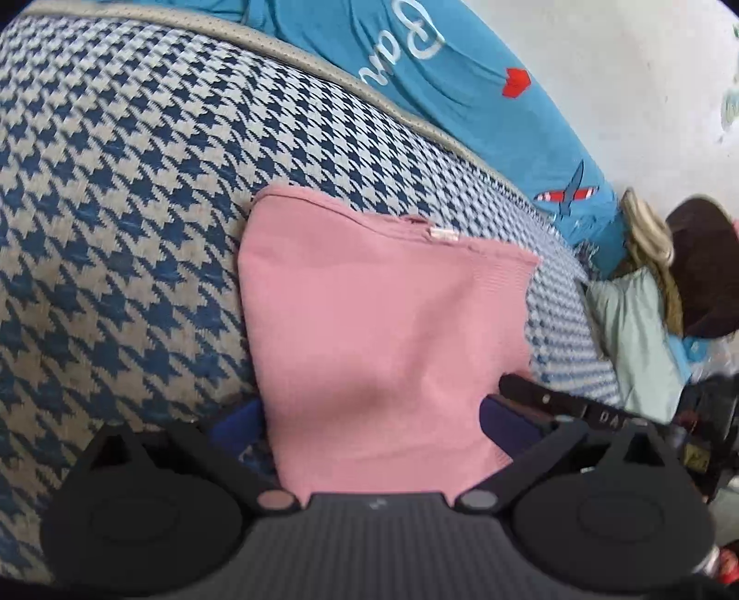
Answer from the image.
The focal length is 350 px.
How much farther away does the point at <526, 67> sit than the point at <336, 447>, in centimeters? 25.5
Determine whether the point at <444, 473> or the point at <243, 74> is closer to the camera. point at <444, 473>
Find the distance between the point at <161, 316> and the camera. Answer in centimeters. 12.6
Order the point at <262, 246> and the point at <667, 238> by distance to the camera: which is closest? point at <262, 246>
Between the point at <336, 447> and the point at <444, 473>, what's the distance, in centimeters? 6.8
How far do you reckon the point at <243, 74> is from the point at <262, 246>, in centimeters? 17.1
